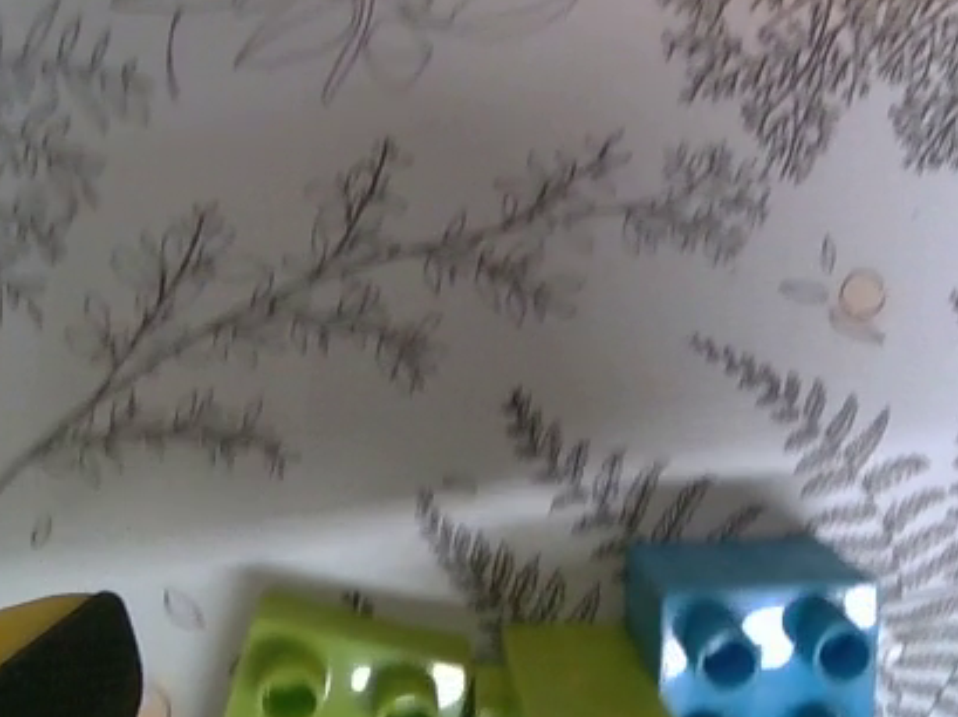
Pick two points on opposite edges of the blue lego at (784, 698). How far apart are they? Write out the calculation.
Actual size ≈ 3.0 cm
Opposite edges: (664, 698), (872, 698)
Size in the image = 872 - 664 = 208 px
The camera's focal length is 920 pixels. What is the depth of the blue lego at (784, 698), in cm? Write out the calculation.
Depth = focal length × actual size / size in the image = 920 × 3.0 / 208 = 13.3 cm
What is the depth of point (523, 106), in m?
0.13
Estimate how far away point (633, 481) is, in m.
0.14
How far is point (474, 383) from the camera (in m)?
0.13
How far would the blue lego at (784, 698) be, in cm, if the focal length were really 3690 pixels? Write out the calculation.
Depth = focal length × actual size / size in the image = 3690 × 3.0 / 208 = 53.2 cm
